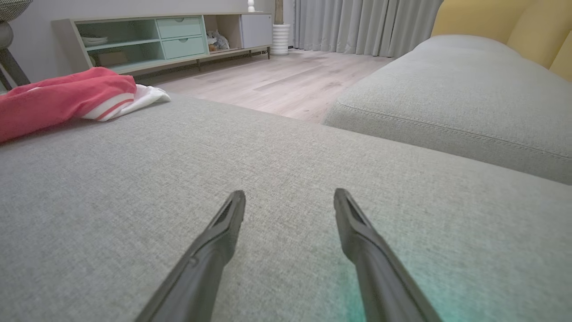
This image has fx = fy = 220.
- What's the depth of pixel (526, 165) in this frame?
- 30.1 cm
- What depth does the camera see pixel (254, 53) at?
- 302.9 cm
- What depth would a depth sensor at the camera report for the low green cabinet @ (156, 38)?
- 171.3 cm
- Distance of the garment @ (67, 100) from the lens?
- 22.1 cm
- I want to know how far pixel (441, 102) is from the camera.
- 38.5 cm
- How far does the camera sit from the yellow backrest @ (514, 22)?
- 162.7 cm
- Which one's nearer, pixel (167, 98) or pixel (237, 99)?
- pixel (167, 98)
